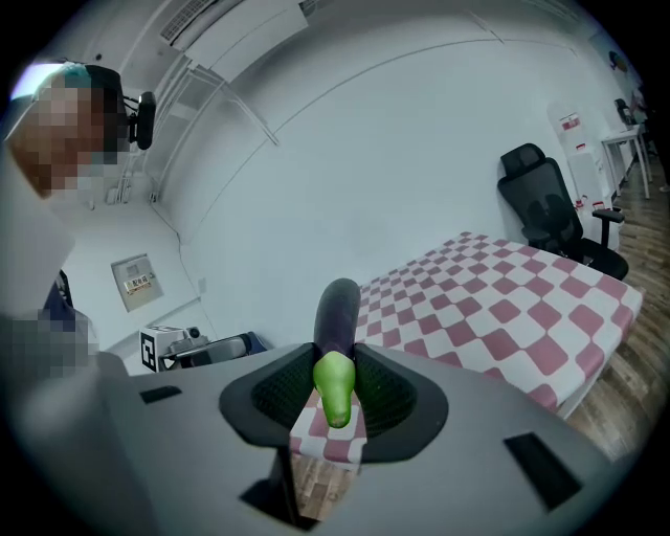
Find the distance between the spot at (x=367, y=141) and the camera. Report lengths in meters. Approximately 0.86 m.
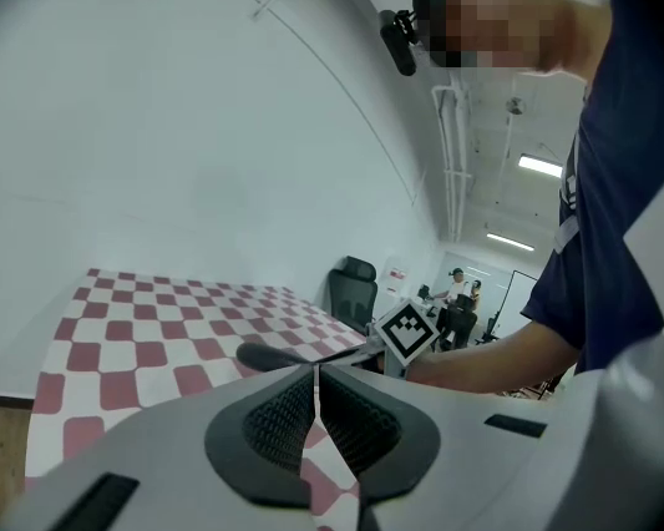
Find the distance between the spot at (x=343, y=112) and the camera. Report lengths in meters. Approximately 1.05 m.
